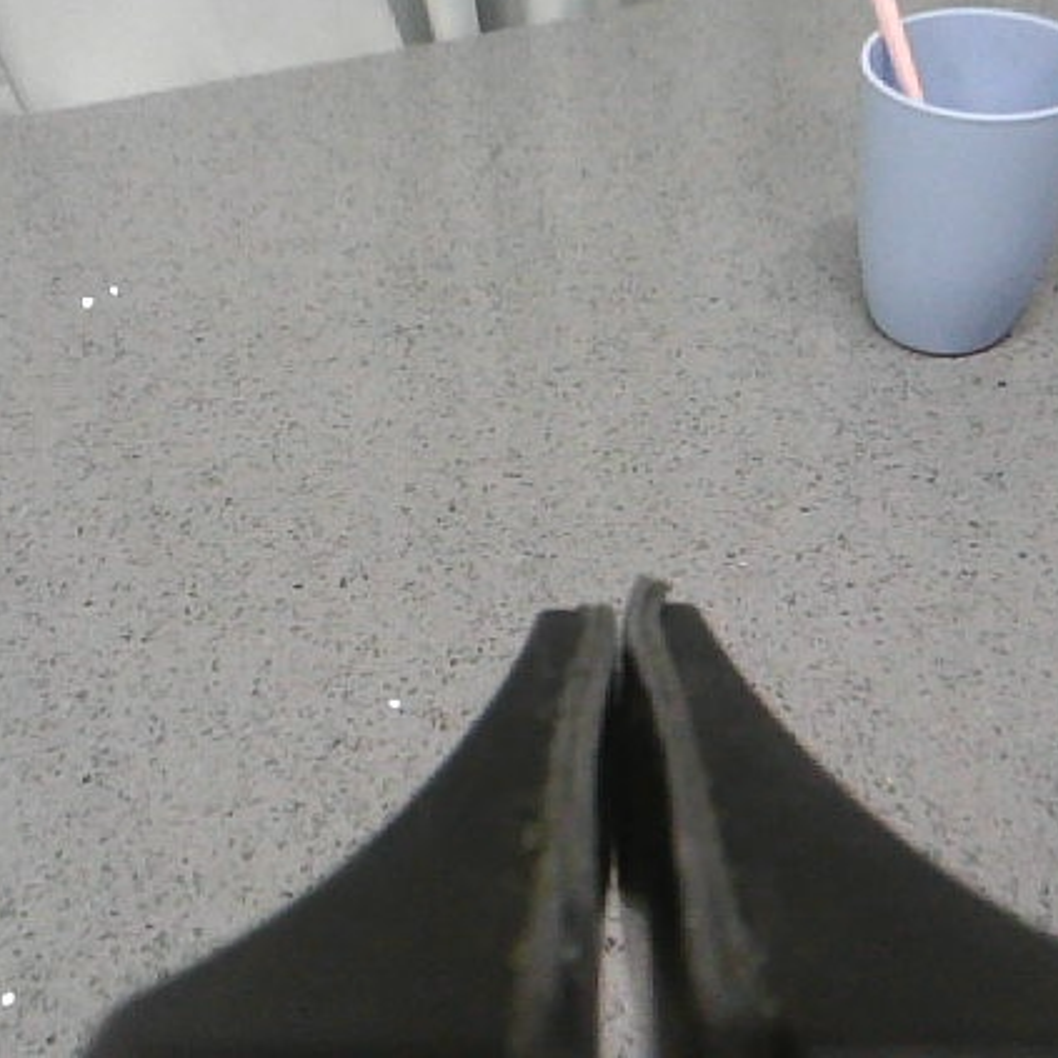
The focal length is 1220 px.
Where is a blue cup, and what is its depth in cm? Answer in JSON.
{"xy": [971, 168], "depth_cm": 38.8}
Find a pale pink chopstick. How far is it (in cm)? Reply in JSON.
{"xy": [881, 8], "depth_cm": 41.5}
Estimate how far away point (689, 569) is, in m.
0.385
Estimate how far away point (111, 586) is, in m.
0.392
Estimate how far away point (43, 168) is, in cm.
59.1
